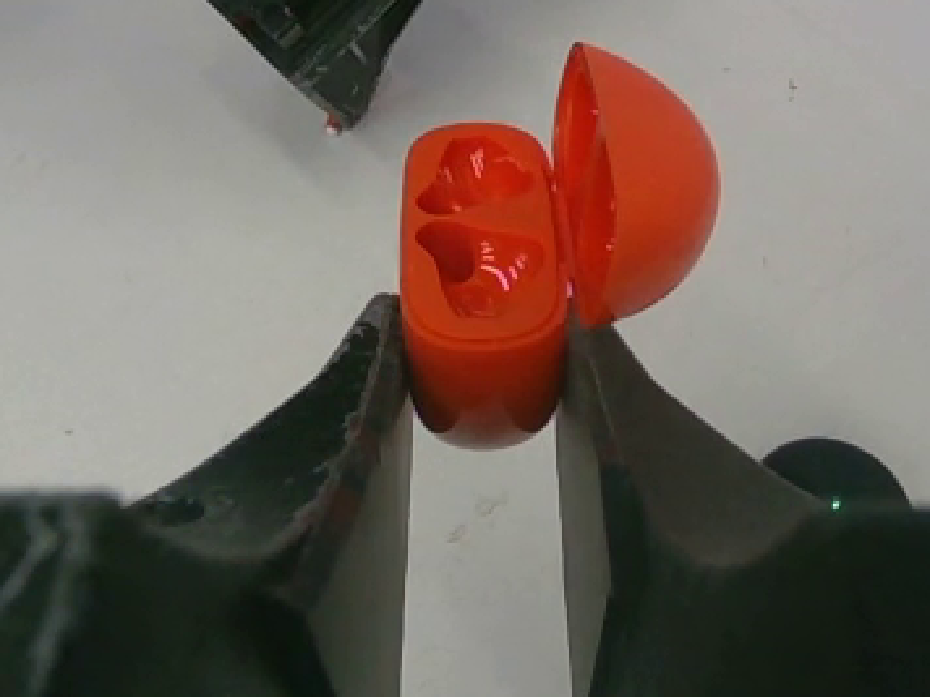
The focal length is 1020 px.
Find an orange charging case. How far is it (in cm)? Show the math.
Pixel: (515, 244)
Edge pixels: (408, 359), (664, 88)
Size in pixels = √((664 - 408)² + (359 - 88)²) = 373 px
True size ≈ 4.6 cm
Depth = focal length · true size / size in pixels = 1020 · 4.6 / 373 = 12.6 cm
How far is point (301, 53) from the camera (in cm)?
33.5
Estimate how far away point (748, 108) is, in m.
0.417
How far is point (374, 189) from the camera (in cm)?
39.8
